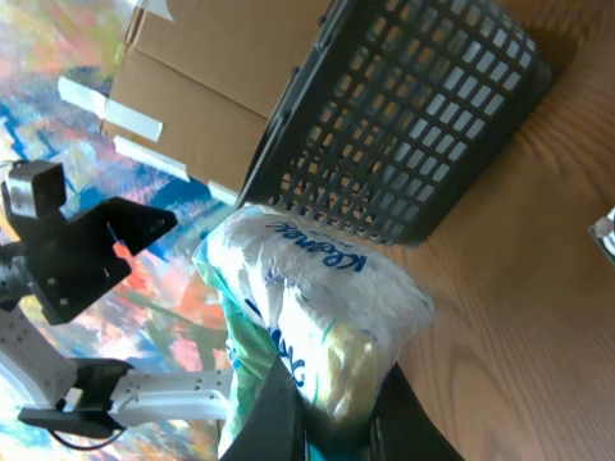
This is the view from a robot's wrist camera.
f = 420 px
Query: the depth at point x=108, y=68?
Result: Roughly 0.91 m from the viewpoint.
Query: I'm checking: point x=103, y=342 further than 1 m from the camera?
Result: Yes
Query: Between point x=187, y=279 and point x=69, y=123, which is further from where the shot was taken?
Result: It's point x=187, y=279.
